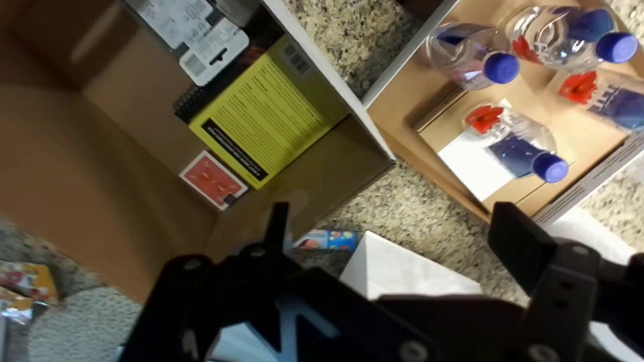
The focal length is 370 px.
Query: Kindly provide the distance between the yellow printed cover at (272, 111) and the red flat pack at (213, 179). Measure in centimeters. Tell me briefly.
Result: Around 15.2 cm, point to point.
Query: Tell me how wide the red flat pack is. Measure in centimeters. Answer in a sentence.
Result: It's about 9.1 cm across.
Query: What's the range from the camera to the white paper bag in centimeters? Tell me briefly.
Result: About 62.3 cm from the camera.
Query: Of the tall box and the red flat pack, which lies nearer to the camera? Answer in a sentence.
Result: The tall box sits closer.
